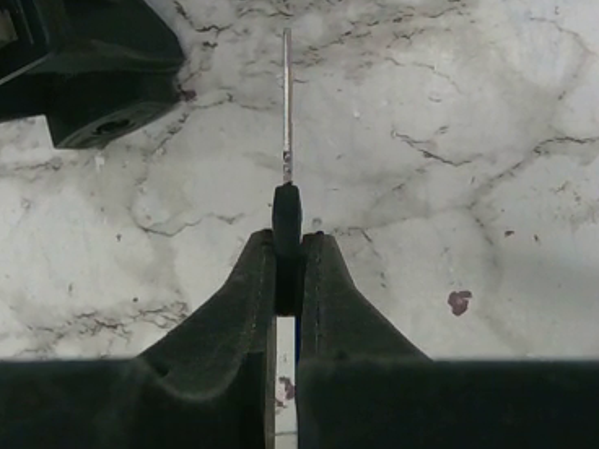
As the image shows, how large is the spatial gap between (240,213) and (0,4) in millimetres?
117

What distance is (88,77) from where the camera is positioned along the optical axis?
251 millimetres

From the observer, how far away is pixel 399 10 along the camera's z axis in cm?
22.1

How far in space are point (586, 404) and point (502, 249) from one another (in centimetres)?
19.2

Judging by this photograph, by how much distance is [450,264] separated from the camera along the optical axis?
0.225 m

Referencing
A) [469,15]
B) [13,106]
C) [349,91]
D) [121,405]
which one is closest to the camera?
[121,405]

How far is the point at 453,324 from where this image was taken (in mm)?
227

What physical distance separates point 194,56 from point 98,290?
0.387 ft

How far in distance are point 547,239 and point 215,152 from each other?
0.134 metres

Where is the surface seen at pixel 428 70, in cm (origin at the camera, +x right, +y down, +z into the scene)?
(4.6, -5.4, 21.9)

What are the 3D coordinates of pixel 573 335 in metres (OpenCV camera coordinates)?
(0.090, 0.036, 0.209)

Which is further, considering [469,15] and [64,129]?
[64,129]

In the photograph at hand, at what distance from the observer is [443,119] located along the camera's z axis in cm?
21.9

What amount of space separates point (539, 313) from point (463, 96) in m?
0.077

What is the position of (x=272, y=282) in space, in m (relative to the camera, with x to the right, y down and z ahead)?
(-0.005, 0.010, 0.116)

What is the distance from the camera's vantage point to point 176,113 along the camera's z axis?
27.0cm

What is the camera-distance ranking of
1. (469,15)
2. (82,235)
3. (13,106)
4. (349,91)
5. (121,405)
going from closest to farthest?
(121,405) → (469,15) → (349,91) → (13,106) → (82,235)

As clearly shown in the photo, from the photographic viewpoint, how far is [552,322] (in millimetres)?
212

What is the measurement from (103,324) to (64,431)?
10.99 inches

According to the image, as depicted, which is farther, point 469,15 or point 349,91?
point 349,91

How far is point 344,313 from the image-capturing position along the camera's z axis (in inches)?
3.84

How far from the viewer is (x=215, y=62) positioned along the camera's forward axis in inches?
10.18

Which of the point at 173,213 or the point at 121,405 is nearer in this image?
the point at 121,405
